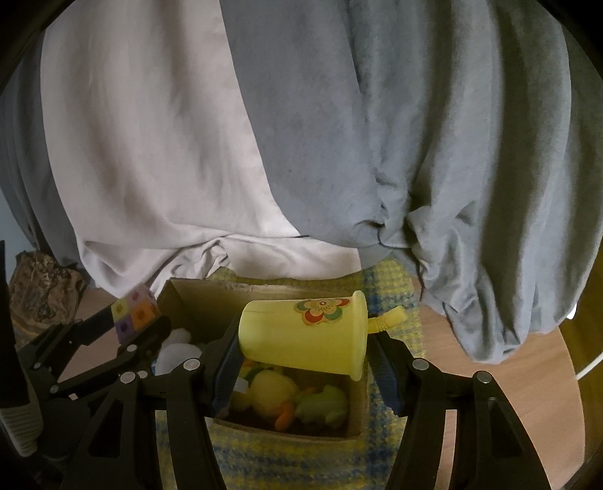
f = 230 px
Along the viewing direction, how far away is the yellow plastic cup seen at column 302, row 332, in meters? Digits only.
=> 0.092
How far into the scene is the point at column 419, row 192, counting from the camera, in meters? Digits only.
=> 0.315
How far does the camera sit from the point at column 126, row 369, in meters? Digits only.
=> 0.088
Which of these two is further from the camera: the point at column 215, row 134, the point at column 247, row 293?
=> point at column 215, row 134
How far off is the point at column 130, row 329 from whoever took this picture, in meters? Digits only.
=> 0.130
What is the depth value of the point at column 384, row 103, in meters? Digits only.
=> 0.239
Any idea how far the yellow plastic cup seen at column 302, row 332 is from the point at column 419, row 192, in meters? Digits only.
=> 0.312
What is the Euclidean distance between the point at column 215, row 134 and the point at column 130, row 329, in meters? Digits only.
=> 0.304
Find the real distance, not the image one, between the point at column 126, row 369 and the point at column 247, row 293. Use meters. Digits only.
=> 0.171
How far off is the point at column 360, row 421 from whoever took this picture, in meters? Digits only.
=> 0.144
